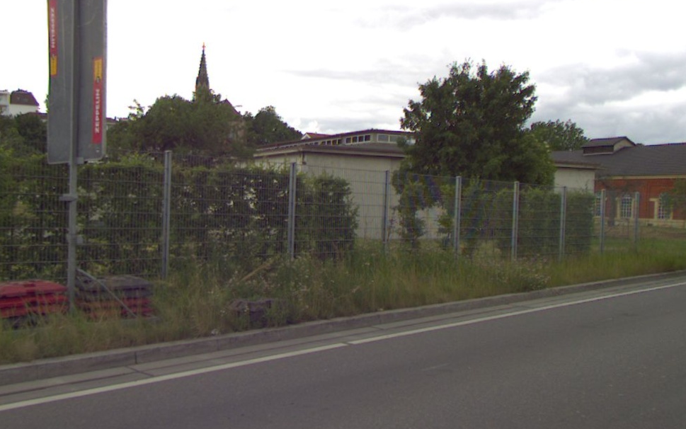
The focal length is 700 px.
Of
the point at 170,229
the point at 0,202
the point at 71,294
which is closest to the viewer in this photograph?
the point at 71,294

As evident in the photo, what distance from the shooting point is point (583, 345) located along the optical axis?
8851mm

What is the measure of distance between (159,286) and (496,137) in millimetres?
23978

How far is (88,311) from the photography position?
7420 millimetres

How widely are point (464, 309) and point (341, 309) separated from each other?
2574mm

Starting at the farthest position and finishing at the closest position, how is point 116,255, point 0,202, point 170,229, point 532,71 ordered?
point 532,71 → point 170,229 → point 116,255 → point 0,202

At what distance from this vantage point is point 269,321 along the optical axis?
8.53m

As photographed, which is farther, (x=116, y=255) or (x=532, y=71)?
(x=532, y=71)

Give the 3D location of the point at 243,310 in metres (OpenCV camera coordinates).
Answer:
(-1.19, 1.10, 8.32)

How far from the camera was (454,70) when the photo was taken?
30.8 m

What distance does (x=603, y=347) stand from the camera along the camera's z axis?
879cm

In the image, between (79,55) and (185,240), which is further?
(185,240)

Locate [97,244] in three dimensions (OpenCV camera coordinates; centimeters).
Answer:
(-358, 42, 985)

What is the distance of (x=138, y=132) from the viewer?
25.1 m

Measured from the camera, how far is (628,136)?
8616 cm

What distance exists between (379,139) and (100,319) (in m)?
41.6

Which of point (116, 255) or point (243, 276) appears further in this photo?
point (116, 255)

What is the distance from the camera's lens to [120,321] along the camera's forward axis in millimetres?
7285

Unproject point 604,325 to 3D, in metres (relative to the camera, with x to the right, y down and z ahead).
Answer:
(3.47, 1.46, 10.35)

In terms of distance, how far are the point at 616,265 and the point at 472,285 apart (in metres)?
6.88

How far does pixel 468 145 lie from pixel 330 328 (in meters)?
22.5

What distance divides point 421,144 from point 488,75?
12.4ft

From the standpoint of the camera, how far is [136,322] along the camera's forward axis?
768 cm
